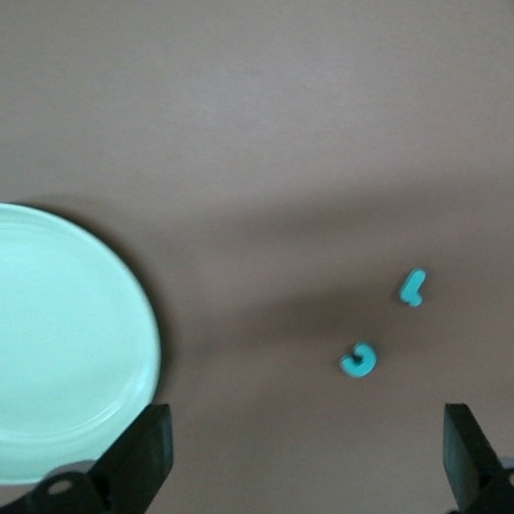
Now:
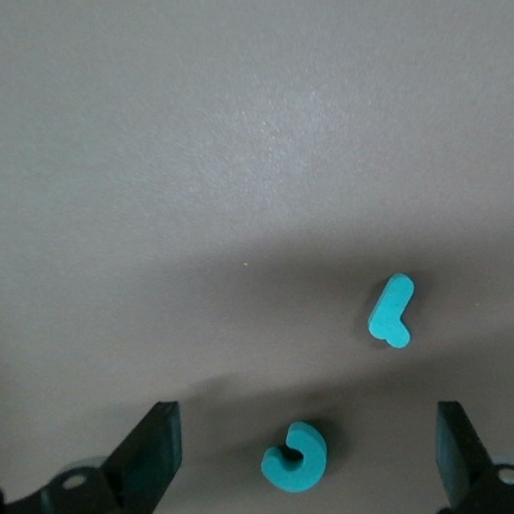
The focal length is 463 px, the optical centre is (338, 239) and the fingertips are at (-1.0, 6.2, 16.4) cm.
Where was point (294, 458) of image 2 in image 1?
[358, 360]
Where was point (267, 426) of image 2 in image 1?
[343, 344]
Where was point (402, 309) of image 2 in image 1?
[418, 287]
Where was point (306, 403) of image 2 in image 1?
[364, 334]
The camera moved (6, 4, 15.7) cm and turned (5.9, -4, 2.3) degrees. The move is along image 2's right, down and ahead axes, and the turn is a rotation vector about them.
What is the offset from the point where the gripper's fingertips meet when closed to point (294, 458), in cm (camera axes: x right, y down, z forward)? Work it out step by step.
In image 1: (358, 360)
Lens distortion: small
Without the rotation = (358, 360) rotated by (-5.9, 4, -2.3) degrees = (398, 412)
Shift in x = 398 - 294 = 104 px
Pixels from centre = 398 - 338 = 60 px
Depth = (focal length * move right - pixels from centre * move ahead) / shift = (463 * 6 - 60 * 15.7) / 104 = (2778 - 942) / 104 = 1836 / 104 = 17.7 cm
Right of the camera = (x - centre x) * depth / focal length = (294 - 338) * 17.7 / 463 = -1.7 cm
Down from the camera = (y - centre y) * depth / focal length = (458 - 239) * 17.7 / 463 = 8.4 cm
Offset = (right, down, depth) - fingertips = (-1.7, 8.4, 17.7) - (-1.0, 6.2, 16.4) = (-0.7, 2.2, 1.3) cm
Between the fingers? no
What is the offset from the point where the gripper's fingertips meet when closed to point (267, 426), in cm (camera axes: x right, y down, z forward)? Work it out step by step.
In image 1: (343, 344)
Lens distortion: small
Without the rotation = (343, 344) rotated by (-5.9, 4, -2.3) degrees = (381, 395)
Shift in x = 381 - 267 = 114 px
Pixels from centre = 381 - 338 = 43 px
Depth = (focal length * move right - pixels from centre * move ahead) / shift = (463 * 6 - 43 * 15.7) / 114 = (2778 - 675.1) / 114 = 2102.9 / 114 = 18.4 cm
Right of the camera = (x - centre x) * depth / focal length = (267 - 338) * 18.4 / 463 = -2.8 cm
Down from the camera = (y - centre y) * depth / focal length = (426 - 239) * 18.4 / 463 = 7.4 cm
Offset = (right, down, depth) - fingertips = (-2.8, 7.4, 18.4) - (-1.0, 6.2, 16.4) = (-1.8, 1.2, 2.0) cm
Between the fingers? no
